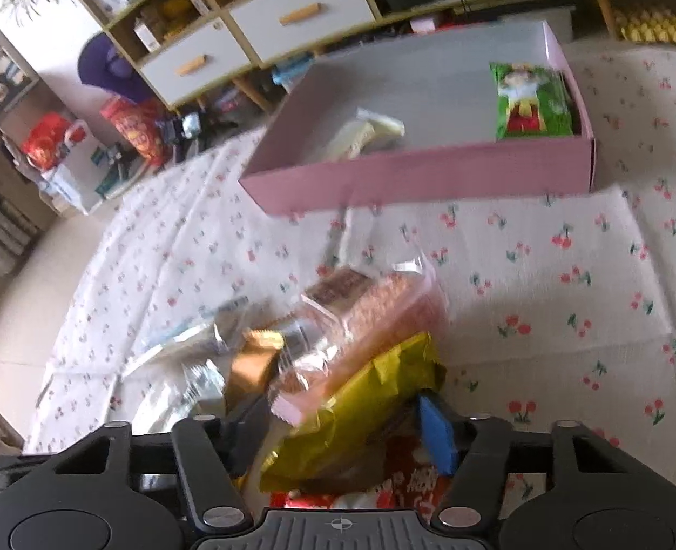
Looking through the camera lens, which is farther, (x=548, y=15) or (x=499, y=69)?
(x=548, y=15)

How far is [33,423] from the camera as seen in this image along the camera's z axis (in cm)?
34.3

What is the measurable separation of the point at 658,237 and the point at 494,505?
0.688 ft

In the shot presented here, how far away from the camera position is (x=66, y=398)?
1.096 feet

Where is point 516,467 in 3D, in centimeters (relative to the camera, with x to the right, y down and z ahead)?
(4.1, 4.3, 7.8)

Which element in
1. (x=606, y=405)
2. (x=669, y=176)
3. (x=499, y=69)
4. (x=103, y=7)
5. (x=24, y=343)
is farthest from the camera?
(x=24, y=343)

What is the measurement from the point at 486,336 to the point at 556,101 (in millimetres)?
161

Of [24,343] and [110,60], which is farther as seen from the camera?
[24,343]

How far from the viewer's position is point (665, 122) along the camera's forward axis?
21.7 cm

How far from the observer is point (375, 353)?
6.95 inches

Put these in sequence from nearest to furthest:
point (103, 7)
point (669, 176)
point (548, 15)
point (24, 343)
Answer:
point (669, 176) → point (548, 15) → point (103, 7) → point (24, 343)

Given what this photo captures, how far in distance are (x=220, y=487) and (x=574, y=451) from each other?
71mm

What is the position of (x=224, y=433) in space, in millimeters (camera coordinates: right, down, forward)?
(-29, 40, 94)

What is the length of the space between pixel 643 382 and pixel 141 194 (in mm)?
584

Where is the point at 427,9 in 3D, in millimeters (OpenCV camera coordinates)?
(224, -685, 854)

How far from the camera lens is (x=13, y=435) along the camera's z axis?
0.40 m

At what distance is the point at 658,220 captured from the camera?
0.18 metres

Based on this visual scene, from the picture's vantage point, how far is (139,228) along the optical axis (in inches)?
17.92

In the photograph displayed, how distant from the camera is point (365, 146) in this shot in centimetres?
31.3

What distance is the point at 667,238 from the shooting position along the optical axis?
175mm

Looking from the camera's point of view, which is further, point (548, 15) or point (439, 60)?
point (548, 15)

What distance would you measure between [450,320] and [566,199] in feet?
0.36

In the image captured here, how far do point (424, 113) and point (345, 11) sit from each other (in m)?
0.80
